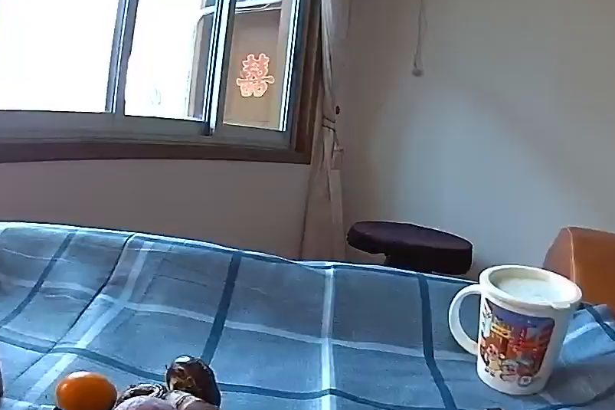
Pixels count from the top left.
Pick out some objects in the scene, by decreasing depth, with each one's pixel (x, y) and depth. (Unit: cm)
dark round stool: [414, 247]; 201.0 cm
white printed mug: [526, 313]; 34.4 cm

